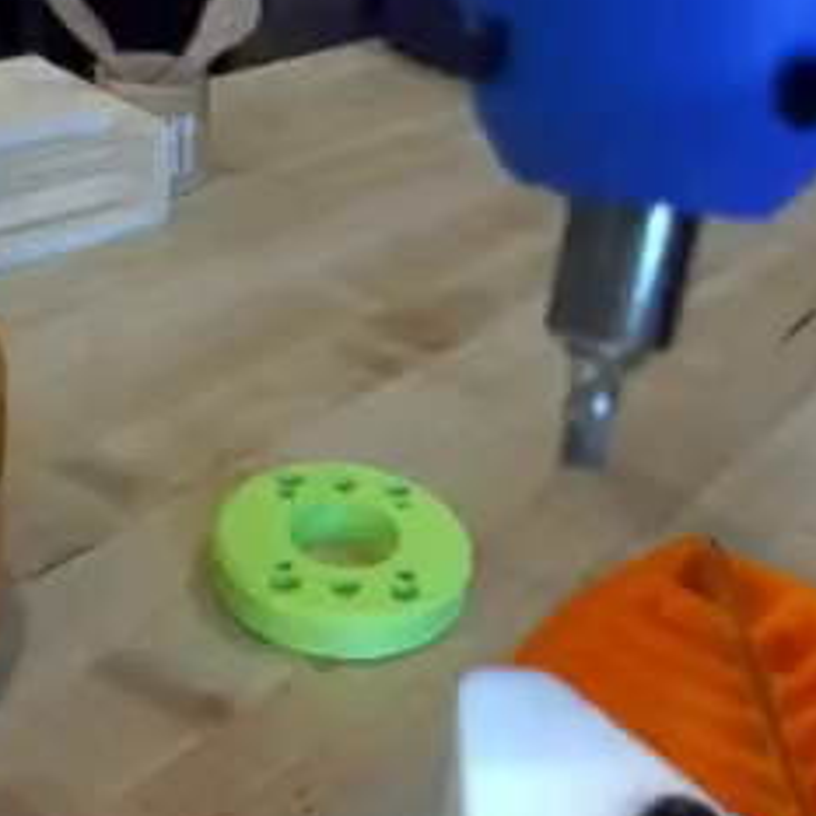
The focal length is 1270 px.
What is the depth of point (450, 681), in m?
0.414
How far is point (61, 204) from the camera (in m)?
0.621
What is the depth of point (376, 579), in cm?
41.7
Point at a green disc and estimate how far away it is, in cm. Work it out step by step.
Position in the image: (337, 548)
Edge pixels: (211, 560), (471, 560)
Span in pixels = 471 - 211 = 260 px
Physical span ≈ 8.7 cm
Depth = focal length * physical span / span in pixels = 1270 * 8.7 / 260 = 42.5 cm
